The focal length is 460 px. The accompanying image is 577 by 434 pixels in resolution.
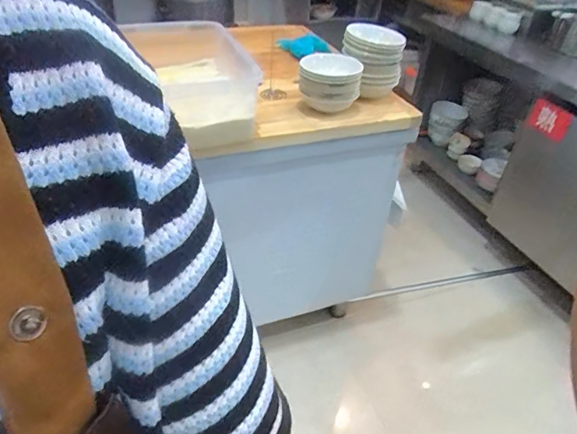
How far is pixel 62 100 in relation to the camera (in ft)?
0.517

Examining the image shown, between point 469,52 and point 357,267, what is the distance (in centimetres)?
125.4

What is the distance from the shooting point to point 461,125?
7.947ft

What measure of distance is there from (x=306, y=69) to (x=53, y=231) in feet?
3.195

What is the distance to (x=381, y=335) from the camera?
1.702 metres

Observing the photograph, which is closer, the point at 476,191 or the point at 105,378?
the point at 105,378

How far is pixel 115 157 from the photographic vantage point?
15.9cm

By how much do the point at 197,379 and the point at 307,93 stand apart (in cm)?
101.4

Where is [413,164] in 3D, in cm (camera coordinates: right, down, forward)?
(68.7, -28.6, 249.1)

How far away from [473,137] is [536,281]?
841mm

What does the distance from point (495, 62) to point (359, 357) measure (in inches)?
51.49

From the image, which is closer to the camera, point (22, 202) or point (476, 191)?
point (22, 202)

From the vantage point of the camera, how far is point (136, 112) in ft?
0.588

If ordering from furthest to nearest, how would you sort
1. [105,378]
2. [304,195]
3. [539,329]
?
[539,329]
[304,195]
[105,378]

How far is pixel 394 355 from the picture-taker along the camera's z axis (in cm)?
165.4

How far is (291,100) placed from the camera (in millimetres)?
1193

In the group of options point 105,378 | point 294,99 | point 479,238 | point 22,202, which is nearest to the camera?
point 22,202

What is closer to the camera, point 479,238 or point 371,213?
point 371,213

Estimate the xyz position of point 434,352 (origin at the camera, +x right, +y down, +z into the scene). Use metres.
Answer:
(0.534, 0.496, 1.668)

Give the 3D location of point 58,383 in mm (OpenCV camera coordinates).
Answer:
(-77, 56, 154)

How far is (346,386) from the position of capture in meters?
1.550

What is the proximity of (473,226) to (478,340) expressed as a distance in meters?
0.658

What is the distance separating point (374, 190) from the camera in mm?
1255
